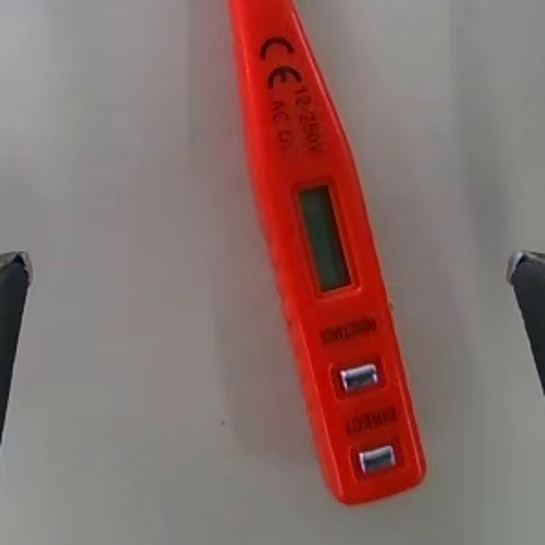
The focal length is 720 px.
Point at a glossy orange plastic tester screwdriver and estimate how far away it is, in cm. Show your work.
Location: (316, 208)
Edges: (250, 158), (346, 135)
Size in the image = sqrt((346 - 250)^2 + (158 - 135)^2) = 99 px
Actual size: about 1.6 cm
Depth = focal length * actual size / size in the image = 720 * 1.6 / 99 = 11.6 cm
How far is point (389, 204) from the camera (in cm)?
12.4
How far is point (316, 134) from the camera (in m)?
0.119
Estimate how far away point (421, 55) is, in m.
0.122
